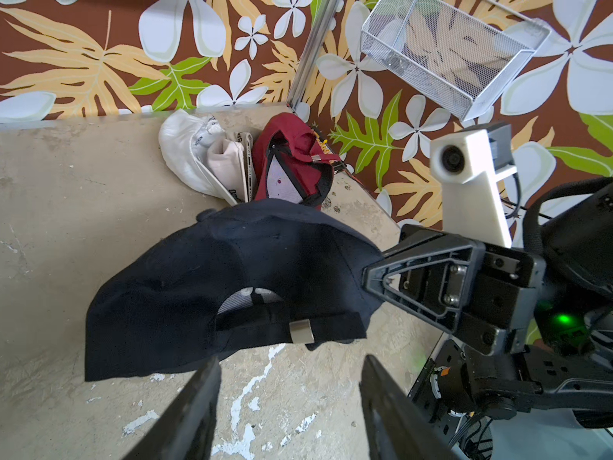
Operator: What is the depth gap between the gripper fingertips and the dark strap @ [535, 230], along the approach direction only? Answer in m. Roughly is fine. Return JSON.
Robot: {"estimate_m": 0.12}
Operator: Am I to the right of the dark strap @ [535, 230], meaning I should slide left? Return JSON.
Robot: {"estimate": false}
